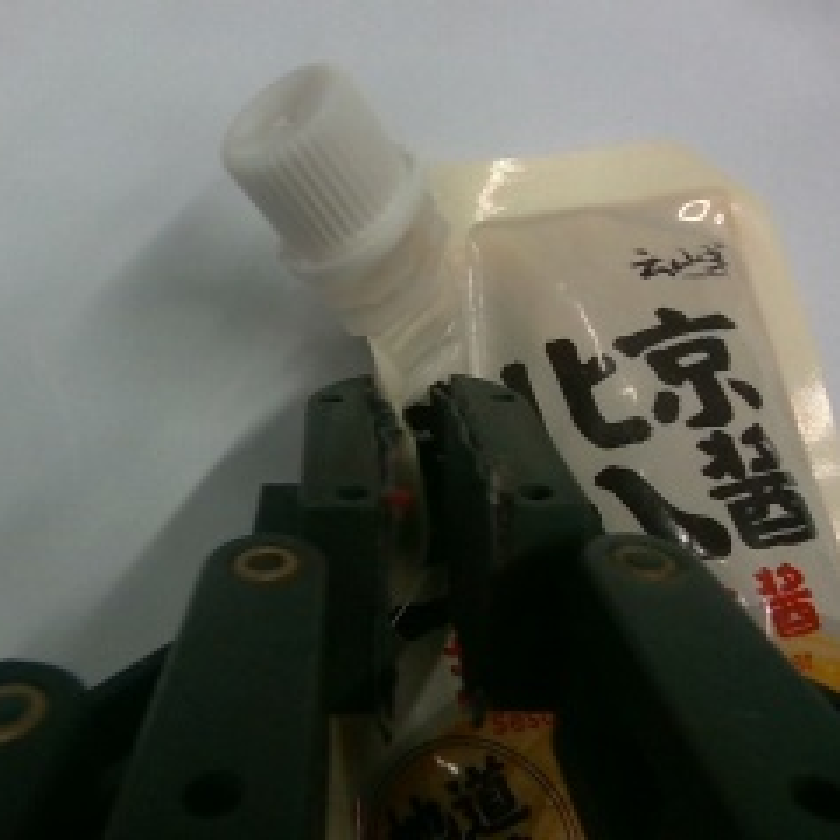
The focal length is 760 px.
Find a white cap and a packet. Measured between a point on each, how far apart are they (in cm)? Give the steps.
White cap: pixel (316, 162), depth ~ 8.6 cm
Packet: pixel (568, 274), depth ~ 10.0 cm
Gap across the image ~ 3.4 cm
Depth gap = 10.0 - 8.6 = 1.4 cm
Total distance = sqrt(gap across the image**2 + depth gap**2) = sqrt(3.4**2 + 1.4**2) = 3.7 cm
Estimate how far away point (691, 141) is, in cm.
13.9
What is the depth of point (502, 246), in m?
0.101
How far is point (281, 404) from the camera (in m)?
0.115
